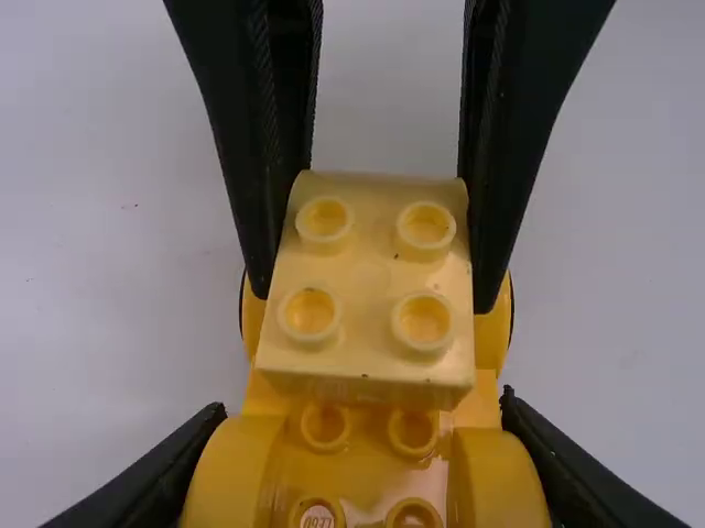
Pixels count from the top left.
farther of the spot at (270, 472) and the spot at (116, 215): The spot at (116, 215)
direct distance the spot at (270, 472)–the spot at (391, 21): 210 mm
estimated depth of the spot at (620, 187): 148 mm
